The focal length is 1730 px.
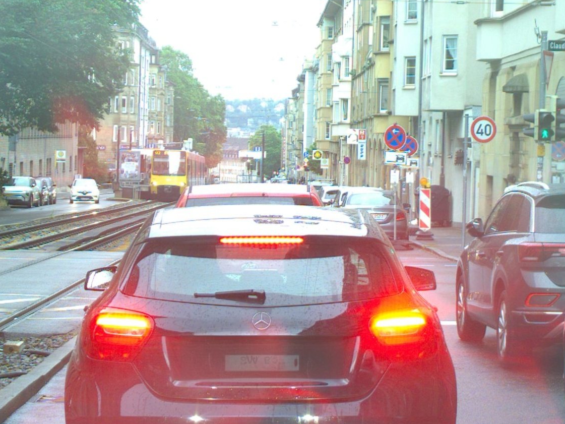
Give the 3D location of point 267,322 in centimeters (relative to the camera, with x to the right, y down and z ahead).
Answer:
(-7, 47, 739)

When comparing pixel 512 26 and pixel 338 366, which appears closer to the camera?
pixel 338 366

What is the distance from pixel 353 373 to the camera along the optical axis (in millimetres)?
7445

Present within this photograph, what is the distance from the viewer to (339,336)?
24.4 feet

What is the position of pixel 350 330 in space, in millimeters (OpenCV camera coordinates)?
(292, 504, 7407)

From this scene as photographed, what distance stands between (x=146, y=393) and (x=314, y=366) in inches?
28.8

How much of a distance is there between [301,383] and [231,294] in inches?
19.8

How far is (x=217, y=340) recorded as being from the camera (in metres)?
7.39

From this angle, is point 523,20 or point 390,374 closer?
point 390,374

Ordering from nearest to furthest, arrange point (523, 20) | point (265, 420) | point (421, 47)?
point (265, 420), point (523, 20), point (421, 47)

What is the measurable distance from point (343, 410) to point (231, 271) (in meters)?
0.77

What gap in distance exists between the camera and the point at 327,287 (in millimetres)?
7397

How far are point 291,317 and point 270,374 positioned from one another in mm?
258

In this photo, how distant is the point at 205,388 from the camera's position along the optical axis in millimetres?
7414

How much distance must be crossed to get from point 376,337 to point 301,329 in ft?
1.08

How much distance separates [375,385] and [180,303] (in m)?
0.90

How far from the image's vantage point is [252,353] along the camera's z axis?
7382 millimetres

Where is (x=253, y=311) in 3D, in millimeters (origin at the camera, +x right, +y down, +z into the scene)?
(-124, 423, 7412)

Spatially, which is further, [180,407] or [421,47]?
[421,47]

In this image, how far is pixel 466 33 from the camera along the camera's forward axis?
5703 centimetres

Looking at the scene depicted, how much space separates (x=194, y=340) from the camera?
292 inches

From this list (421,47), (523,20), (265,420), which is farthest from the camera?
(421,47)

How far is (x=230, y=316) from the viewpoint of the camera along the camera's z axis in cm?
741
